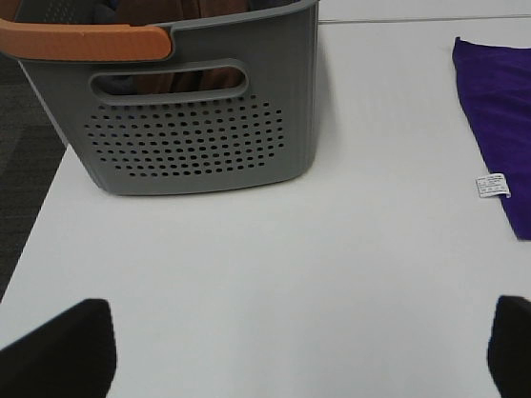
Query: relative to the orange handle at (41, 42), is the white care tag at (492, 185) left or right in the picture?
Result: right
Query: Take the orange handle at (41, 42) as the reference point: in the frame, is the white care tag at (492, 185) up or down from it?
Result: down
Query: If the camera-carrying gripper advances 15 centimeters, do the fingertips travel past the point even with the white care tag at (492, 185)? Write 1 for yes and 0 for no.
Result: 0
